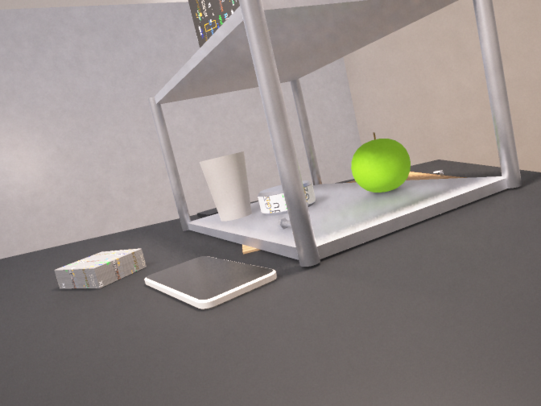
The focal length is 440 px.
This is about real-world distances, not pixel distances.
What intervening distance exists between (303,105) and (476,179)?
41.6cm

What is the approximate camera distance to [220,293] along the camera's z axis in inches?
14.03

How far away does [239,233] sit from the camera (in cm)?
56.5

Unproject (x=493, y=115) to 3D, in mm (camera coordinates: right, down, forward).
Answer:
(259, -101, 511)

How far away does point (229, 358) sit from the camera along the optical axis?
25.7 cm

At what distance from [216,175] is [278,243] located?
9.98 inches

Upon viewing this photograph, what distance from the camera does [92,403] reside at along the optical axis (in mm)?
241

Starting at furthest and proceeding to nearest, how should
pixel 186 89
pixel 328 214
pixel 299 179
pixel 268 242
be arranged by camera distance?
1. pixel 186 89
2. pixel 328 214
3. pixel 268 242
4. pixel 299 179

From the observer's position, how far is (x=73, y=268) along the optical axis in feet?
1.73

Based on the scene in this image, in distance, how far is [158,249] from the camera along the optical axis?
0.67 m

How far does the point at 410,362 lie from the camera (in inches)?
8.30

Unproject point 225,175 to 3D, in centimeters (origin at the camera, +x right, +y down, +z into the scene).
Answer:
(-7.1, -4.3, 67.4)

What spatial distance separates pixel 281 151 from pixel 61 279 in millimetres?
350

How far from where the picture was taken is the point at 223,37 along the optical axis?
44.0cm

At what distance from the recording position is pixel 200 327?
31.6 cm

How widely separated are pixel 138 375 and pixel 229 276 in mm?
148

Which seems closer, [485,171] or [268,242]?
[268,242]

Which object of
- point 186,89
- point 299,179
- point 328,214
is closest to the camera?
point 299,179

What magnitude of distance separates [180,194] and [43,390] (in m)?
0.52

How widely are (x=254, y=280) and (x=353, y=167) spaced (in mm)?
294

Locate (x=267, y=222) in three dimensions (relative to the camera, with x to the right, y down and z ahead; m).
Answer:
(-0.004, 0.027, 0.593)

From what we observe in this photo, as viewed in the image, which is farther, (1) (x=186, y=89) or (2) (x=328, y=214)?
(1) (x=186, y=89)
